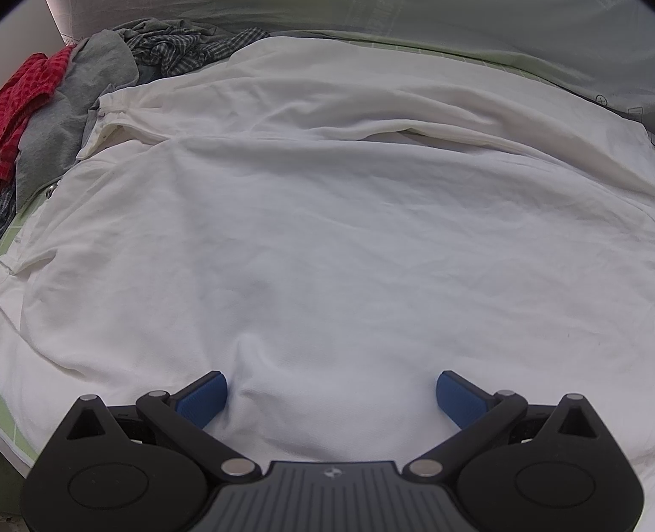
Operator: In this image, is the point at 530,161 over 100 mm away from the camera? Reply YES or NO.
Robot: YES
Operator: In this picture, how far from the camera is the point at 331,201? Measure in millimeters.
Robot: 198 mm
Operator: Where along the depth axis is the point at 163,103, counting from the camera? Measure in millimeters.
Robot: 280 mm
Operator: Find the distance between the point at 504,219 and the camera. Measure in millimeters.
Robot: 195 mm
